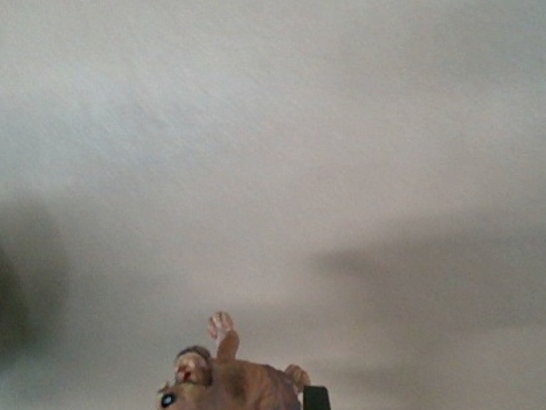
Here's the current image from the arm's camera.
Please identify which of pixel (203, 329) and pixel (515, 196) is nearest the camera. pixel (515, 196)
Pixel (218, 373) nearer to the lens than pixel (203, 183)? yes
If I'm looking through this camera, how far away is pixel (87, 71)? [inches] 8.8
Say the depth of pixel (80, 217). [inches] 9.5
